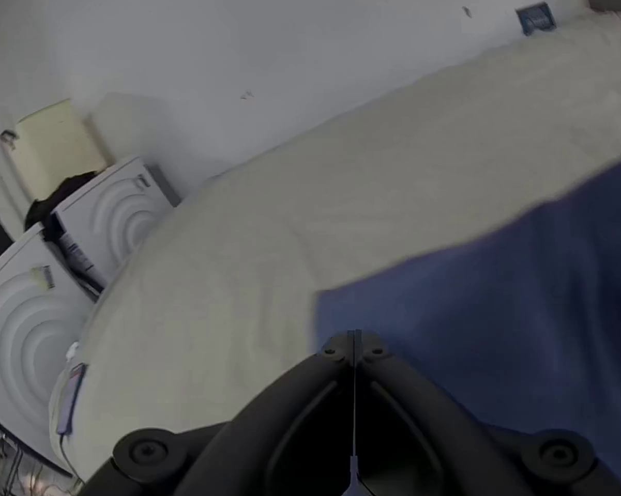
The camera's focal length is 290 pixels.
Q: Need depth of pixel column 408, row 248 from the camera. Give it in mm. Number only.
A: 266
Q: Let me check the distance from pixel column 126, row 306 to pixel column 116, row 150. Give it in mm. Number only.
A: 1255
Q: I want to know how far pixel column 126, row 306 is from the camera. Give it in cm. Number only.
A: 59.8
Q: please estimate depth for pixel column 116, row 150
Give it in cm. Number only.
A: 140.3
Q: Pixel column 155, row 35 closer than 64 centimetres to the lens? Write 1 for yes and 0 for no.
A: 0
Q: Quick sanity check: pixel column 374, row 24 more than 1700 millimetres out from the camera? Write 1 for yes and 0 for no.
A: 0
